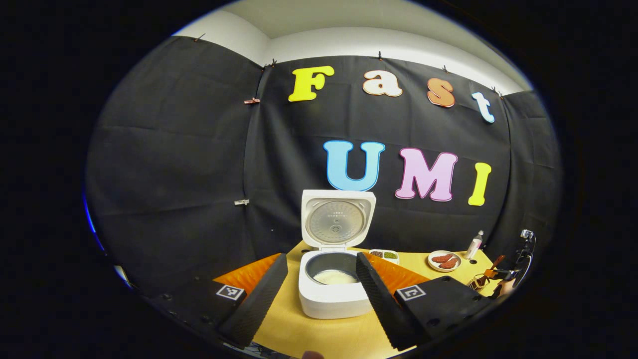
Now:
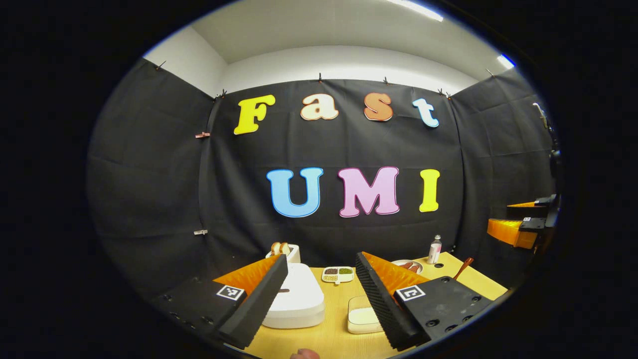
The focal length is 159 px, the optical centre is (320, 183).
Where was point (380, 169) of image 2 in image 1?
[440, 154]
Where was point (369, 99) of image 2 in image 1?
[432, 84]
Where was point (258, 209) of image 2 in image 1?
[309, 180]
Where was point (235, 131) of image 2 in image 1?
[290, 98]
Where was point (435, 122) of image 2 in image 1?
[492, 118]
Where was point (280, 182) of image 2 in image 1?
[338, 154]
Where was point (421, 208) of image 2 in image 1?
[470, 201]
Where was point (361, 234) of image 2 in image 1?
[411, 218]
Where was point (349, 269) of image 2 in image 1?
[393, 254]
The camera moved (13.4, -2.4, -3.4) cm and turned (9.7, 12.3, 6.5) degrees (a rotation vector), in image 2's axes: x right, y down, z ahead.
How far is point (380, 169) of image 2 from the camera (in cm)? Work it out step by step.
Same point in image 1: (440, 154)
Lens distortion: too large to triangulate
Depth ≈ 83.5 cm
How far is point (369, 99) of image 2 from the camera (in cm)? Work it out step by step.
Same point in image 1: (432, 84)
Lens distortion: too large to triangulate
Depth ≈ 88.8 cm
